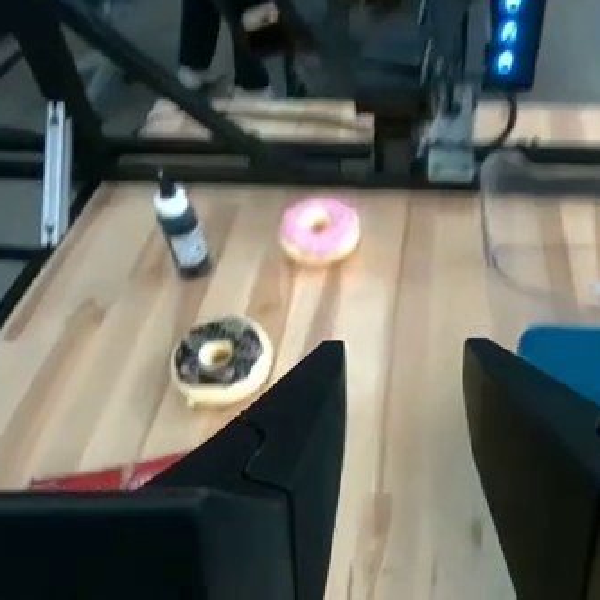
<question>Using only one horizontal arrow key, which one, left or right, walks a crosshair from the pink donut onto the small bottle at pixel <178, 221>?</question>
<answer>left</answer>
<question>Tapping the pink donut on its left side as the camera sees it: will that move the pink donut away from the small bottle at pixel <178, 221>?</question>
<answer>yes</answer>
